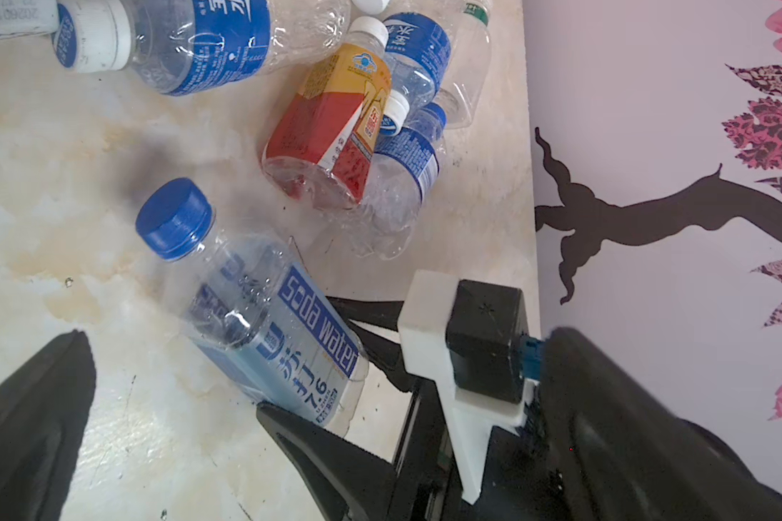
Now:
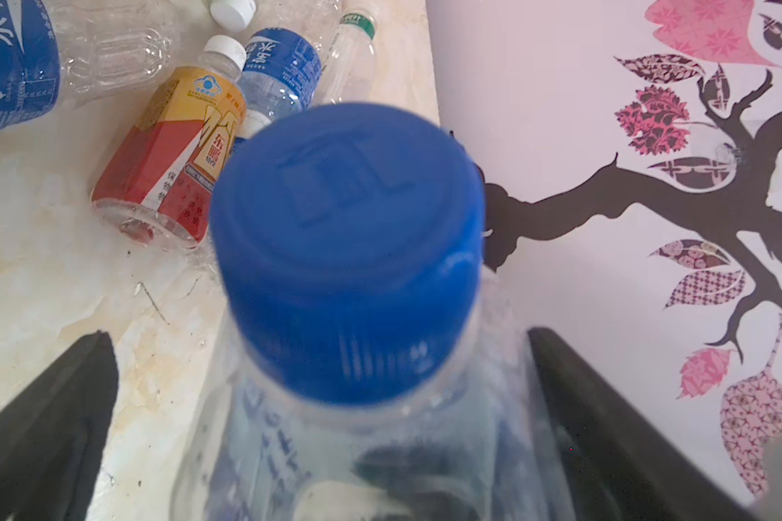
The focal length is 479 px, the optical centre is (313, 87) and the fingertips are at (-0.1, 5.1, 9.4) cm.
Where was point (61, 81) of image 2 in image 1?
[269, 48]
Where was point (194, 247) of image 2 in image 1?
[352, 208]
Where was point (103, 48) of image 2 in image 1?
[299, 21]
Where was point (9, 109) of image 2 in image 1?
[234, 69]
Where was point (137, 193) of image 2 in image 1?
[313, 154]
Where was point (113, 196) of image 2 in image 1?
[291, 155]
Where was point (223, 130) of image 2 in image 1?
[377, 104]
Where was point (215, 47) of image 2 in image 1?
[362, 27]
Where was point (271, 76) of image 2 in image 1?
[410, 58]
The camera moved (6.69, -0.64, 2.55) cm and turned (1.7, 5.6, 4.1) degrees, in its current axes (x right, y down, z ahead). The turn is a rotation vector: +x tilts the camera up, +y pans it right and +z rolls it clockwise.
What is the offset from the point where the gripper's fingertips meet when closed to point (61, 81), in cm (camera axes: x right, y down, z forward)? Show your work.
In image 1: (269, 48)
Lens distortion: small
Without the rotation = (269, 48) rotated by (-1.7, -5.6, -4.1) degrees = (219, 67)
Parallax in x = 219 - 61 = 158 px
Pixels from centre = 219 - 313 = -94 px
Depth = (focal length * move right - pixels from centre * move ahead) / parallax = (479 * 6.69 - (-94) * 2.55) / 158 = (3204.51 - (-239.7)) / 158 = 3444.21 / 158 = 21.8 cm
Right of the camera = (x - centre x) * depth / focal length = (61 - 313) * 21.8 / 479 = -11.5 cm
Down from the camera = (y - centre y) * depth / focal length = (81 - 87) * 21.8 / 479 = -0.3 cm
From the fingertips = (right, down, depth) - fingertips = (-11.5, -0.3, 21.8) - (-0.1, 5.1, 9.4) = (-11.4, -5.4, 12.4) cm
Between the fingers? no
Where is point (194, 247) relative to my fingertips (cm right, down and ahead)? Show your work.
In image 1: (352, 208)
Lens distortion: small
Without the rotation = (352, 208) rotated by (-1.7, -5.6, -4.1) degrees = (314, 221)
Parallax in x = 314 - 194 = 120 px
Pixels from centre = 314 - 313 = 1 px
Depth = (focal length * move right - pixels from centre * move ahead) / parallax = (479 * 6.69 - 1 * 2.55) / 120 = (3204.51 - 2.55) / 120 = 3201.96 / 120 = 26.7 cm
Right of the camera ~ -6.7 cm
Down from the camera ~ 8.3 cm
From the fingertips = (right, down, depth) - fingertips = (-6.7, 8.3, 26.7) - (-0.1, 5.1, 9.4) = (-6.6, 3.2, 17.3) cm
Between the fingers? no
